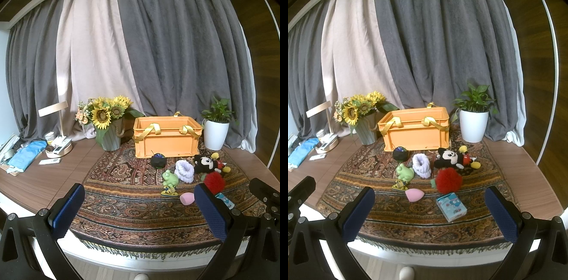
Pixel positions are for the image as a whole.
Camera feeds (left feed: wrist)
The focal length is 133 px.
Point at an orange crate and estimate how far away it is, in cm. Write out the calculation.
Location: (166, 137)
Opposite edges: (132, 137), (201, 134)
Apparent size = √((201 − 132)² + (137 − 134)²) = 69 px
Real size ≈ 29.3 cm
Distance from the camera = focal length × real size / apparent size = 133 × 29.3 / 69 = 56.5 cm
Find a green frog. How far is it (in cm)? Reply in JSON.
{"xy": [170, 177], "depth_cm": 42.0}
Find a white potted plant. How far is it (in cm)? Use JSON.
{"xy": [216, 129], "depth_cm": 55.7}
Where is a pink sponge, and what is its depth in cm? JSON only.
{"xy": [186, 198], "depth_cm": 34.4}
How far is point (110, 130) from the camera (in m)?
0.61
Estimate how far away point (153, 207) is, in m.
0.35
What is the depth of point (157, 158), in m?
0.50
